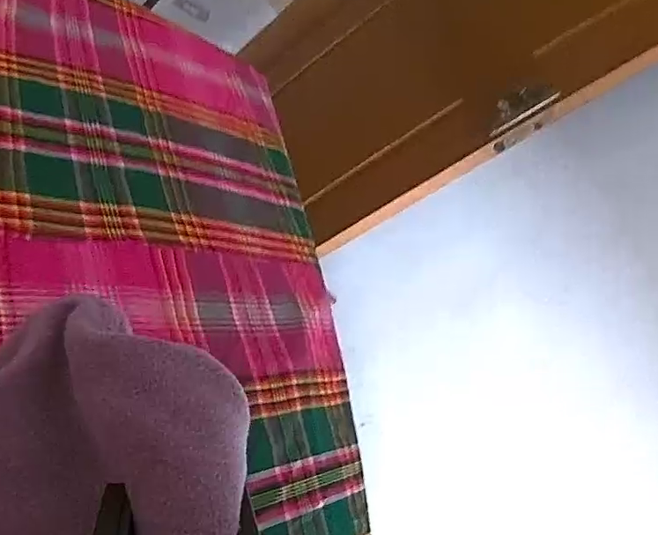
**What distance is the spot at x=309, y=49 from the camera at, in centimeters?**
approx. 166.4 cm

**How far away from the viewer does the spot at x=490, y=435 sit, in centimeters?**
approx. 123.2 cm

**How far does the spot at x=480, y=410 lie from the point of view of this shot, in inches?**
approx. 49.9 in

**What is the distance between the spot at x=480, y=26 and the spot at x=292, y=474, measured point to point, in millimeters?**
approx. 1143 mm

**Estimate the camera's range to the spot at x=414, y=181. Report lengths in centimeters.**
approx. 110.9 cm

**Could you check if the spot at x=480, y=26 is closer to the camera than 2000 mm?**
yes

